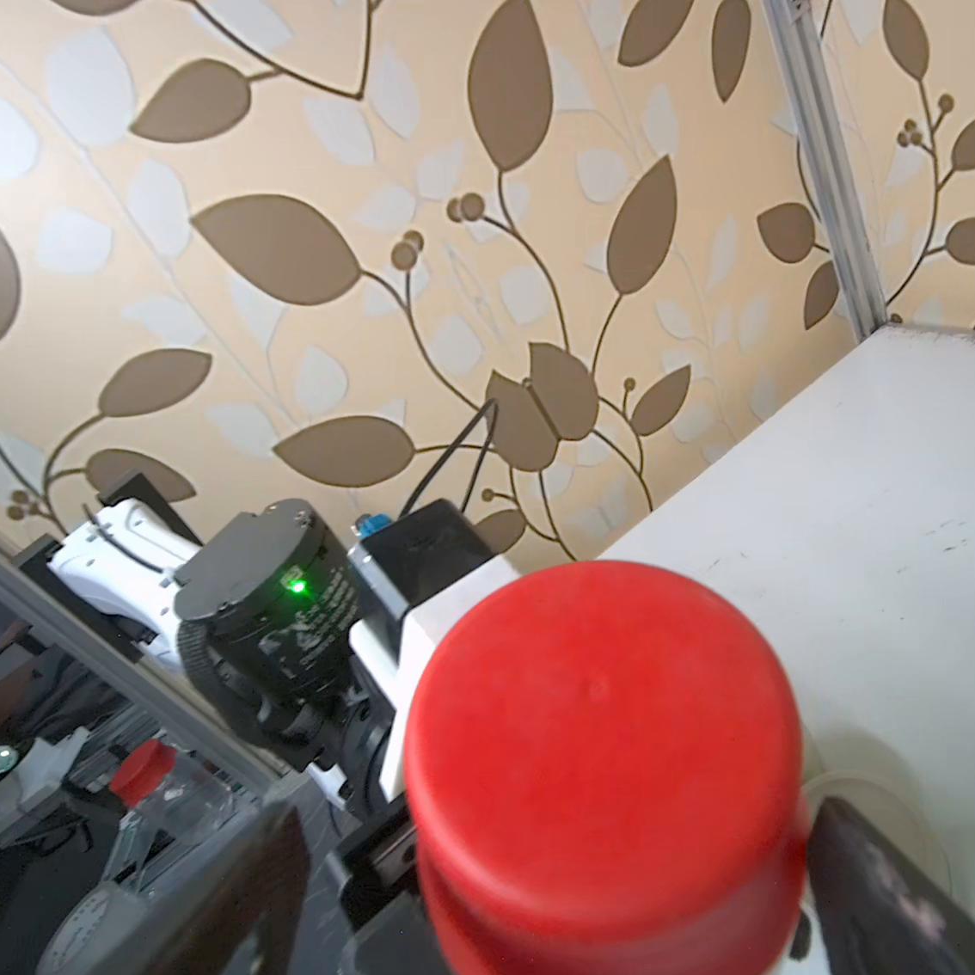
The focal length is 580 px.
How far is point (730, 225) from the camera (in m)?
0.744
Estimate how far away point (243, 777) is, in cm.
75.0
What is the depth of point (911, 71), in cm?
60.7
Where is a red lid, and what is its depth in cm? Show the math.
Location: (599, 757)
Endpoints: (411, 808), (798, 785)
Size in the image = sqrt((798 - 411)^2 + (808 - 785)^2) = 388 px
Real size ≈ 5.7 cm
Distance = focal length * real size / size in the image = 580 * 5.7 / 388 = 8.5 cm
